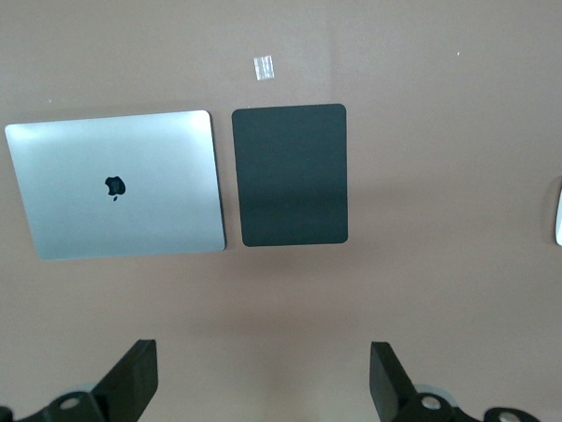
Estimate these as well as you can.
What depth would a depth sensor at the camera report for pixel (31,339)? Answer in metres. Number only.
0.633
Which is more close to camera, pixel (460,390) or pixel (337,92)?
pixel (337,92)
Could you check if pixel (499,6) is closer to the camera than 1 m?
yes
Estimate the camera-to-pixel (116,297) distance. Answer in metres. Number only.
0.603
